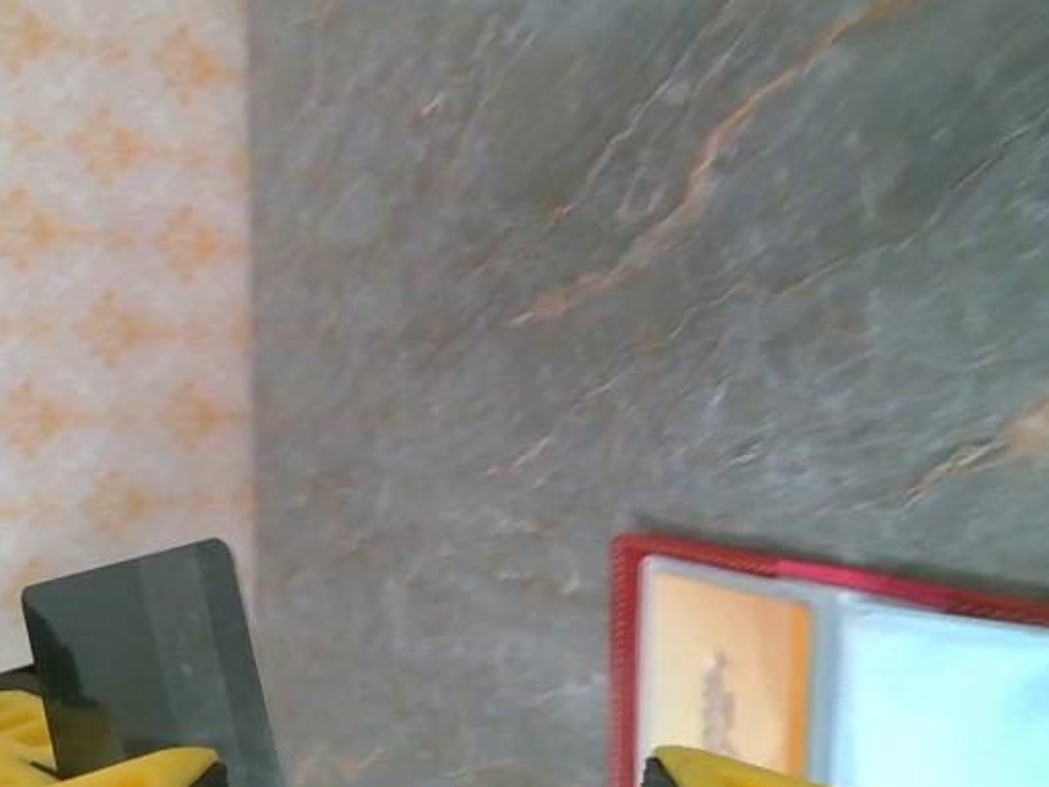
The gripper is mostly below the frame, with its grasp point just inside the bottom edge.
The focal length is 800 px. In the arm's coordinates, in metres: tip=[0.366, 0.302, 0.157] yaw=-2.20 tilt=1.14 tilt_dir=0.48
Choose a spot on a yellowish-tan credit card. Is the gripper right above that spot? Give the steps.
Yellowish-tan credit card: at (720, 683)
Going straight down, the gripper lands at: (1027, 651)
Offset right in the picture ≈ -0.074 m
Offset up in the picture ≈ -0.026 m
Picture right, in the arm's axes = (cos(yaw), sin(yaw)) = (cos(-2.20), sin(-2.20)) = (-0.589, -0.808)
Picture up, in the arm's axes = (-sin(yaw), cos(yaw)) = (0.808, -0.589)
Move = offset right × picture right + offset up × picture up = -0.074 × (-0.589, -0.808) + (-0.026) × (0.808, -0.589) = (0.023, 0.075) m
New position = tip + move = (0.366, 0.302) + (0.023, 0.075) = (0.389, 0.377) m
Distance to move = √(0.023² + 0.075²) = 0.078 m
Lined up (within 0.02 m)? 0.078 ≥ 0.02, so no
